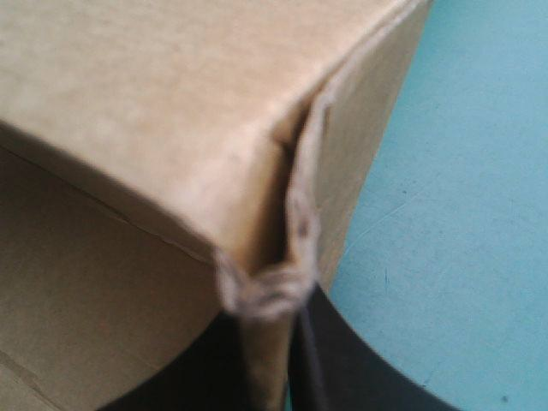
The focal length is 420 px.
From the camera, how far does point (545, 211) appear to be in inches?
9.64

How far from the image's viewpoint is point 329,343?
0.08 m

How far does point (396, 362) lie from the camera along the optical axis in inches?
8.55

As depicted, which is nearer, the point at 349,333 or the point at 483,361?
the point at 349,333

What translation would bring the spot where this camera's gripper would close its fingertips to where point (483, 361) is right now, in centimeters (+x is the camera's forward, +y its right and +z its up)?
(9.1, 10.4, -5.6)

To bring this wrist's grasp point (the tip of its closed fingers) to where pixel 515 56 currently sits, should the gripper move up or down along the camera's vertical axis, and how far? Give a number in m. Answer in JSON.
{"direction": "up", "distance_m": 0.122}

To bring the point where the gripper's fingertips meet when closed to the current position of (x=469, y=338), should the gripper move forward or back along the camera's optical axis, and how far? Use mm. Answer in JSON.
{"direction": "forward", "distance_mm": 96}

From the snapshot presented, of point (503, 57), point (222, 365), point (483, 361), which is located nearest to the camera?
point (222, 365)

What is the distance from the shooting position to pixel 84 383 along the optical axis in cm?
21.7

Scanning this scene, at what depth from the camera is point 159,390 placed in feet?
0.21

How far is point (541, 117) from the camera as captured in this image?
274 mm

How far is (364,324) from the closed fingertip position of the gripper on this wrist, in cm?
12.3

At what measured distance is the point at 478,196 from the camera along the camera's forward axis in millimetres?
254

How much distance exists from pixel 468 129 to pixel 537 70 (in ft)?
0.23

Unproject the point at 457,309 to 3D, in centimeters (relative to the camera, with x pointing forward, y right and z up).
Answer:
(22.6, 9.8, -6.6)

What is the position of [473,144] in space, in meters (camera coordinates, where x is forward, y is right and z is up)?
(0.271, 0.128, 0.026)

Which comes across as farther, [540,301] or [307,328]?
[540,301]

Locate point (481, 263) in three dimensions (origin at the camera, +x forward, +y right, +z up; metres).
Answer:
(0.236, 0.115, -0.043)

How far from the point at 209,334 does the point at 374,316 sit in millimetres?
166

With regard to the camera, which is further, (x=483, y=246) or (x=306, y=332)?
(x=483, y=246)

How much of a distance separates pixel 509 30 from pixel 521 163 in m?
0.11

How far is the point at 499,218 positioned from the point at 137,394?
238mm

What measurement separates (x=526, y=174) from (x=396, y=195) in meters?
0.08

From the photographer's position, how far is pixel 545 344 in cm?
21.3

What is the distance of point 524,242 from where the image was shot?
238 mm

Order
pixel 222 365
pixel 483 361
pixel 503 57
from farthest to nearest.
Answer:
pixel 503 57 > pixel 483 361 > pixel 222 365

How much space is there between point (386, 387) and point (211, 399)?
0.03m
